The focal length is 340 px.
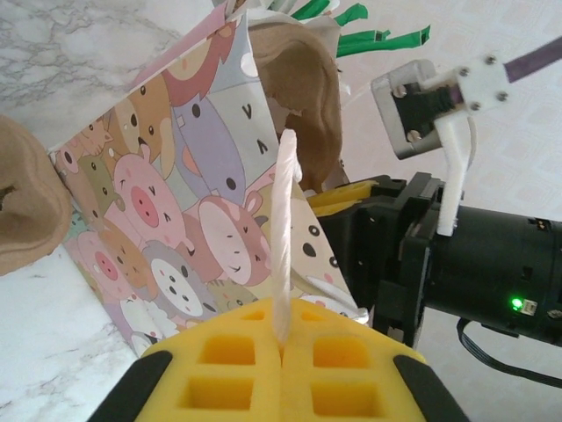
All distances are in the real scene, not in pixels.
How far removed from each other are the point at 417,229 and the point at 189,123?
11.1cm

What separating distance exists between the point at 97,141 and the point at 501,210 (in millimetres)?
537

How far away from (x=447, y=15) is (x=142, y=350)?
55.4 centimetres

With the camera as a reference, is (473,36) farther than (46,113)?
Yes

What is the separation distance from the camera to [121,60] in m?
0.401

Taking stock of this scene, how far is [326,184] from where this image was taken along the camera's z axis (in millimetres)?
235

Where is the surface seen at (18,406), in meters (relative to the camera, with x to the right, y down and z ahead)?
(-0.200, 0.151, 0.262)

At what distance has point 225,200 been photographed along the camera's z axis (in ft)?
0.531

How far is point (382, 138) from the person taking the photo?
566 mm

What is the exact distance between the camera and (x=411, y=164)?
555 millimetres

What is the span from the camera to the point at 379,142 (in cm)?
57.0

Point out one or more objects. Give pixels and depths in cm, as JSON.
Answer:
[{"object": "paper bag", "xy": [176, 229], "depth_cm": 19.8}]

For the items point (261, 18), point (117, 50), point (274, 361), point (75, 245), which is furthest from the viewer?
point (117, 50)

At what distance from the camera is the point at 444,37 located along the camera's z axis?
0.477 metres

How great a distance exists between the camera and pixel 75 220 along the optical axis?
269 mm

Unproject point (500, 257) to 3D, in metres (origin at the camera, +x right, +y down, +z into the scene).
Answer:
(0.097, 0.021, 0.150)

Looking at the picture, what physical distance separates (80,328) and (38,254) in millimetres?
108

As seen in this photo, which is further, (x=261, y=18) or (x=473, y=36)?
(x=473, y=36)
